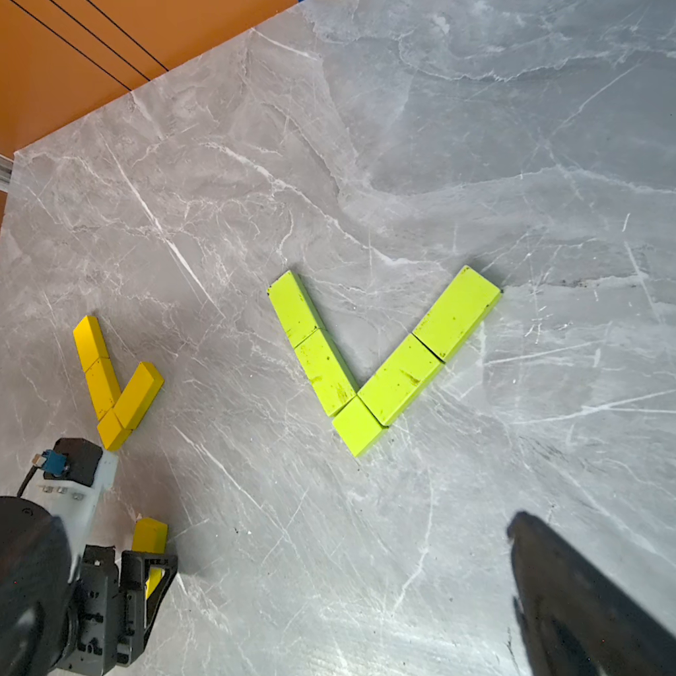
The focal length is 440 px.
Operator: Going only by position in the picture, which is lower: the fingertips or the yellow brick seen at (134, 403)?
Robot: the fingertips
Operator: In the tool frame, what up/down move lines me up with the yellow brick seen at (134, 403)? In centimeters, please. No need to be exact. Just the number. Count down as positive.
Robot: 22
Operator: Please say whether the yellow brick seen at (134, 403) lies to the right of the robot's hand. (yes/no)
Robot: no
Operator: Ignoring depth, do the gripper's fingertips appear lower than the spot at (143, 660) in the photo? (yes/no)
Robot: no
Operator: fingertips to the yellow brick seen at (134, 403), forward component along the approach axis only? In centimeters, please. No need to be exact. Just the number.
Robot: 31
